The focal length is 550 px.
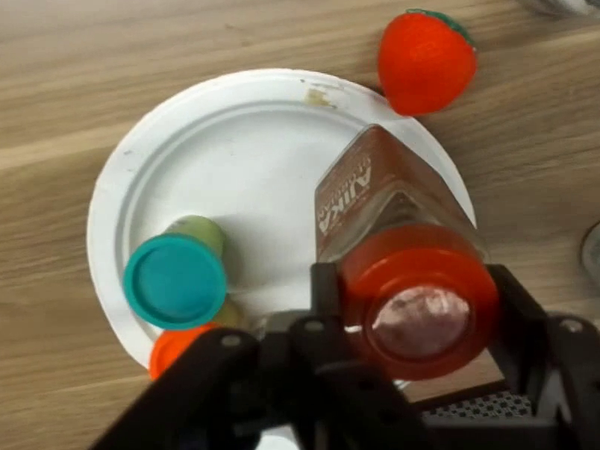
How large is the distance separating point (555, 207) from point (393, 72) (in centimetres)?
13.4

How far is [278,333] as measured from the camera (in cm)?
13.1

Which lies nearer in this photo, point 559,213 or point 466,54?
point 466,54

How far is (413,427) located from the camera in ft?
0.282

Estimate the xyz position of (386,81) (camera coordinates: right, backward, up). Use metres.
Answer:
(0.040, -0.252, 0.066)

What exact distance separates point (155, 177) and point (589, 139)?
236mm

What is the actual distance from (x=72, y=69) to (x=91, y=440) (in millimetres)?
261

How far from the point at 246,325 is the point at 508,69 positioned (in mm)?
212

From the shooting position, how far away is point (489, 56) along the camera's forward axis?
0.279 m

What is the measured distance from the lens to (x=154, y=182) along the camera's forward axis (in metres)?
0.302

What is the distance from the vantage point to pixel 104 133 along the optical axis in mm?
303

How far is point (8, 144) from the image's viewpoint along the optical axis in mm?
308

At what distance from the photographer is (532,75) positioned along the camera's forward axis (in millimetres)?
281

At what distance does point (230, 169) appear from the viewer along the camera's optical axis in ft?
1.006

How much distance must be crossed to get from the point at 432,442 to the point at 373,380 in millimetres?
19

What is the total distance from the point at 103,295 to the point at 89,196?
0.058m

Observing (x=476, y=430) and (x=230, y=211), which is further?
(x=230, y=211)

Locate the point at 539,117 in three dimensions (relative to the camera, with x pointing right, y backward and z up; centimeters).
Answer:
(12.8, -29.0, 5.7)

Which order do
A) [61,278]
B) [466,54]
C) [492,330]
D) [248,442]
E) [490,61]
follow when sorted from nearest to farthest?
[248,442] < [492,330] < [466,54] < [490,61] < [61,278]

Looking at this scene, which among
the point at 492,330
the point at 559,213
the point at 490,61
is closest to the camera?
the point at 492,330

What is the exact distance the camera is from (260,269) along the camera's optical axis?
33.2cm

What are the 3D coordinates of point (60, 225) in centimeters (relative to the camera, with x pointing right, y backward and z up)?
(-14.1, -32.6, 0.0)

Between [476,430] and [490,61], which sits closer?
[476,430]
